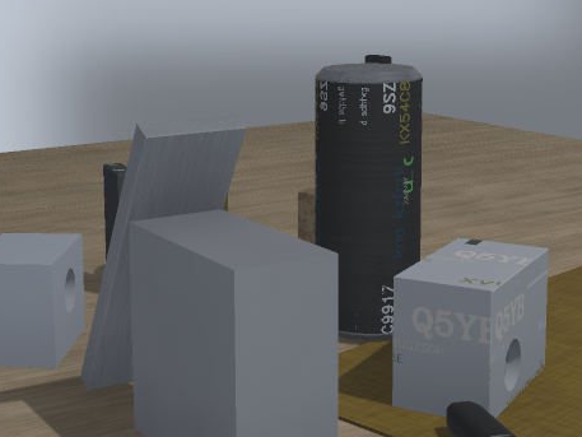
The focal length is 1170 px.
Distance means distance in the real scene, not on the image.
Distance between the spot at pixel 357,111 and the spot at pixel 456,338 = 129 millimeters
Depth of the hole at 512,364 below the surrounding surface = 6 millimeters
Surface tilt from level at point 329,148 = 90°
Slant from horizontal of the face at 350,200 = 90°
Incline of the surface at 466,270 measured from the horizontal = 0°
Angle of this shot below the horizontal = 13°
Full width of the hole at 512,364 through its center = 22 millimeters
